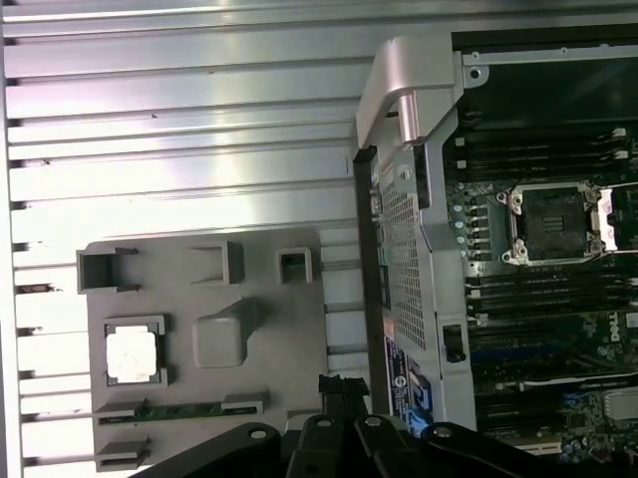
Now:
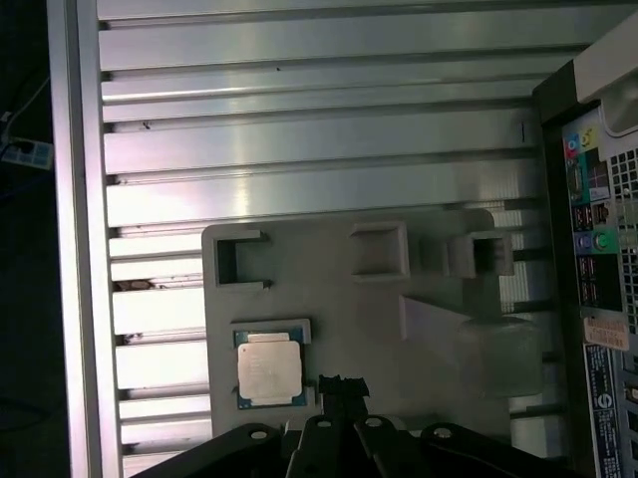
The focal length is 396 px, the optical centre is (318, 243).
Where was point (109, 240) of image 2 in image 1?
[13, 253]
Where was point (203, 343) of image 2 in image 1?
[86, 334]
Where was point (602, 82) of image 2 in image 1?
[363, 135]
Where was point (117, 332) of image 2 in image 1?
[19, 325]
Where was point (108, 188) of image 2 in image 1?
[13, 212]
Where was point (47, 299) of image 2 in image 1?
hidden
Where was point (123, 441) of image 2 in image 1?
[22, 412]
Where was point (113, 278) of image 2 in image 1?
[16, 283]
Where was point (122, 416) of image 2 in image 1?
[22, 392]
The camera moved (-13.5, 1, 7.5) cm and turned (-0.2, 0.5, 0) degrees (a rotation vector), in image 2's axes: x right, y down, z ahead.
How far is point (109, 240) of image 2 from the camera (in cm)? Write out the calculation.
Same point in image 1: (13, 253)
Lens distortion: small
Corrected for the turn = (13, 253) rotated by (0.2, -0.5, 0) degrees = (7, 252)
Disparity in x = 7 - 109 = -102 px
Pixels from centre = 7 - 318 = -311 px
Depth = (focal length * move right - pixels from centre * move ahead) / disparity = (396 * (-13.5) - (-311) * 7.5) / (-102) = (-5346 - (-2332.5)) / (-102) = -3013.5 / (-102) = 29.5 cm
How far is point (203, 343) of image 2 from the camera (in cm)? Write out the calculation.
Same point in image 1: (86, 334)
Lens distortion: small
Corrected for the turn = (86, 334) rotated by (0.2, -0.5, 0) degrees = (82, 333)
Disparity in x = 82 - 203 = -121 px
Pixels from centre = 82 - 318 = -236 px
Depth = (focal length * move right - pixels from centre * move ahead) / disparity = (396 * (-13.5) - (-236) * 7.5) / (-121) = (-5346 - (-1770)) / (-121) = -3576 / (-121) = 29.6 cm
